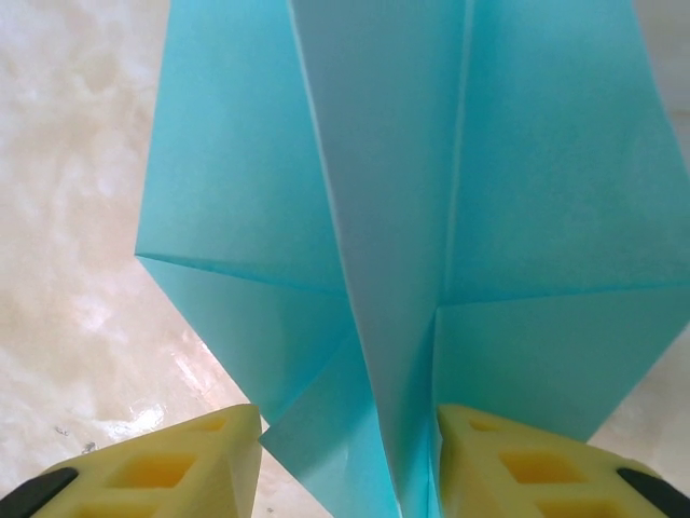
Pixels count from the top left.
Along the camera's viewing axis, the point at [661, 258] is 3.7 in out.
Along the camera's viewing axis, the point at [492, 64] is 3.8 in out.
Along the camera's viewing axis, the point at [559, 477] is 2.7 in out.
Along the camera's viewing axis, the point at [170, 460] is 2.8 in out.
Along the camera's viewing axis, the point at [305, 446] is 4.0 in out.
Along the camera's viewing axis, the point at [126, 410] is 5.5 in out.
